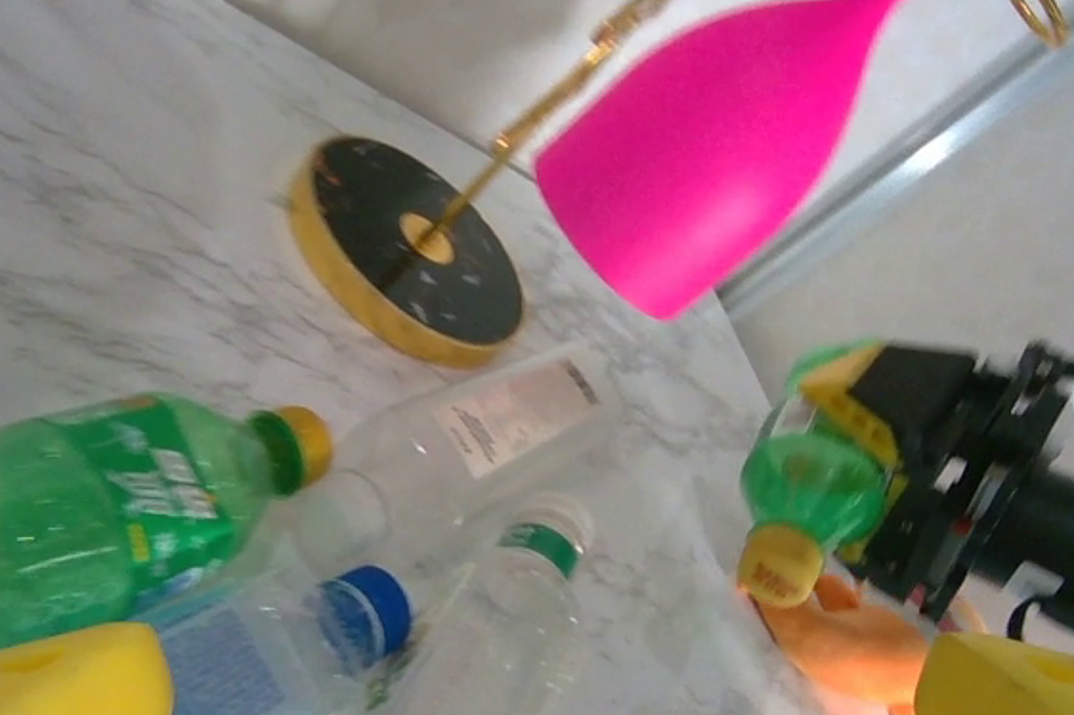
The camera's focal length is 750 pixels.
Which way, left or right, should the view swing so the shot moves off the green bottle at 71,519 and onto the yellow cap at 780,563?
Right

Does moving the green bottle at 71,519 a short way to the right in the image take it farther from the yellow cap at 780,563?
No

When painting this scene from back to front, would the orange plush toy at 853,647 be painted after the green bottle at 71,519?
No

First claim: the green bottle at 71,519 is closer to the camera than the orange plush toy at 853,647. Second claim: the orange plush toy at 853,647 is closer to the camera than the green bottle at 71,519. Which should be accepted, the second claim or the first claim?
The first claim

